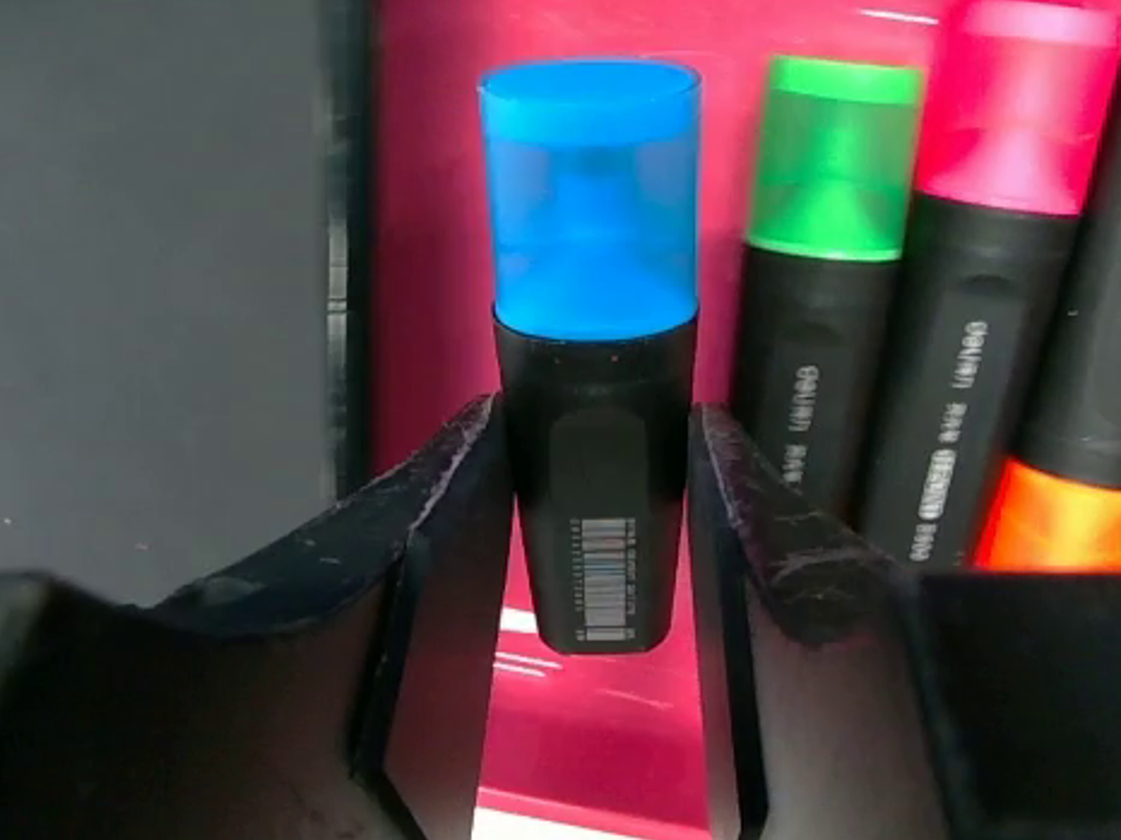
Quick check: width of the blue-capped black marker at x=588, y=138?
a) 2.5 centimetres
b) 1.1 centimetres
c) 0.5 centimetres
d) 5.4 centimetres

a

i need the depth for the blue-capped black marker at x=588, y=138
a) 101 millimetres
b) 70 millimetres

a

